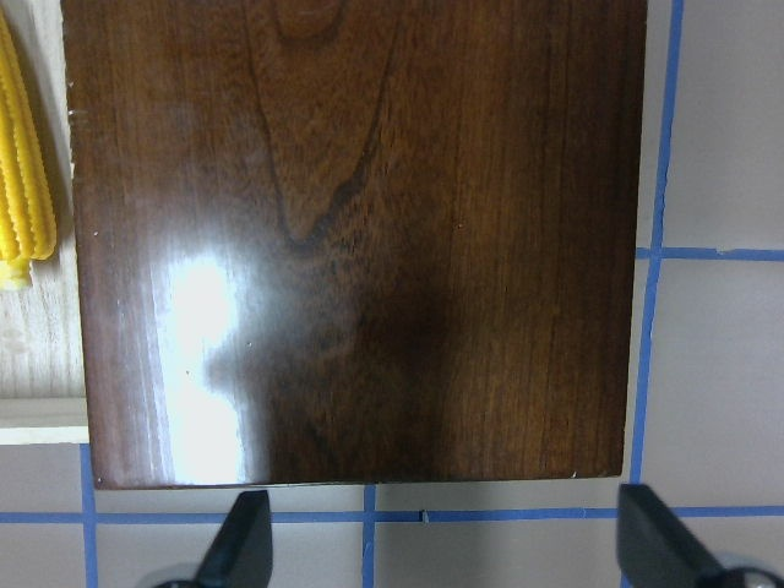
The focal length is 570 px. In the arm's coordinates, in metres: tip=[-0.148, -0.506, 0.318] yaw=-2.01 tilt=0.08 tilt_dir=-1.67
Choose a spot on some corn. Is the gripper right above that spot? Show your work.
Corn: pixel (31, 199)
Where the gripper would land: (404, 390)
Offset right in the picture ≈ -0.247 m
Offset up in the picture ≈ 0.108 m
Picture right, in the arm's axes = (cos(yaw), sin(yaw)) = (cos(-2.01), sin(-2.01)) = (-0.425, -0.905)
Picture up, in the arm's axes = (-sin(yaw), cos(yaw)) = (0.905, -0.425)
Move = offset right * picture right + offset up * picture up = -0.247 * (-0.425, -0.905) + 0.108 * (0.905, -0.425) = (0.203, 0.178) m
Goal = tip + move = (-0.148, -0.506) + (0.203, 0.178) = (0.055, -0.328) m
Length of the move = sqrt(0.203^2 + 0.178^2) = 0.270 m
Lined up (within 0.02 m)? 0.270 >= 0.02, so no
